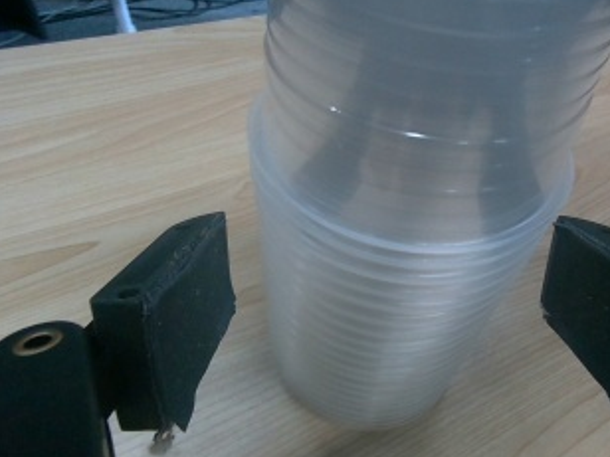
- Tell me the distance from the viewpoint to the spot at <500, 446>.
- About 5.5 in
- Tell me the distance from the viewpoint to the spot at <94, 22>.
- About 64.3 in
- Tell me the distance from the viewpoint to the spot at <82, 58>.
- About 11.9 in
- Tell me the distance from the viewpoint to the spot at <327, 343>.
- About 4.2 in
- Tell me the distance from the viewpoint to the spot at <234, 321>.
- About 6.7 in
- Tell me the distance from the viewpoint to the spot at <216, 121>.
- About 10.2 in
